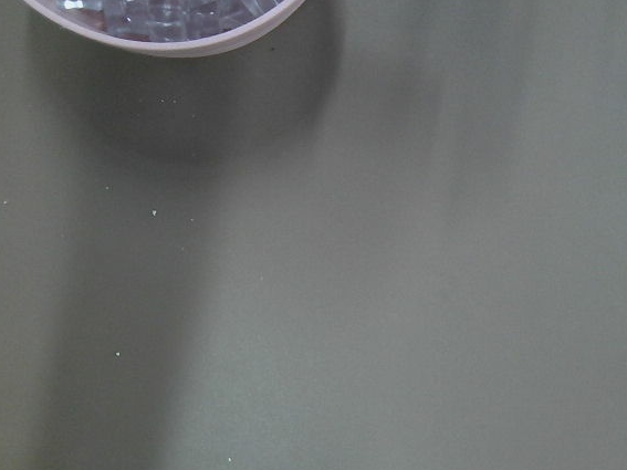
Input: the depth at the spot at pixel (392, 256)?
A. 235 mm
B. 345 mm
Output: B
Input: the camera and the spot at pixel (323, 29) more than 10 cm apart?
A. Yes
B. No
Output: A
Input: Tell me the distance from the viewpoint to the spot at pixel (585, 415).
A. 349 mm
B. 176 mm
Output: A
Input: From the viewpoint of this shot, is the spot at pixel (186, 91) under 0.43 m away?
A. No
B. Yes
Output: B
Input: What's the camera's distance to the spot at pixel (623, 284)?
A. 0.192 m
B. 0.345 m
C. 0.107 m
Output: B
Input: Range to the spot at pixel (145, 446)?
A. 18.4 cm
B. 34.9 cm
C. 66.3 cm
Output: B
